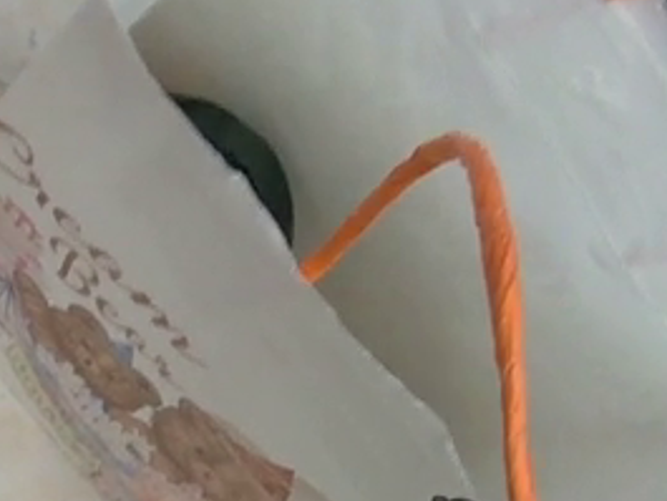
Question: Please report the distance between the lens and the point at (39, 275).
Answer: 0.314 m or so.

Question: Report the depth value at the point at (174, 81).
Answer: I'd say 0.412 m.

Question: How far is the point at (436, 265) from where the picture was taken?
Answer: About 0.376 m from the camera.

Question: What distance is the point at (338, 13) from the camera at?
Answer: I'd estimate 0.336 m.

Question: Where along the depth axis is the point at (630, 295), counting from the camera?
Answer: Close to 0.324 m.

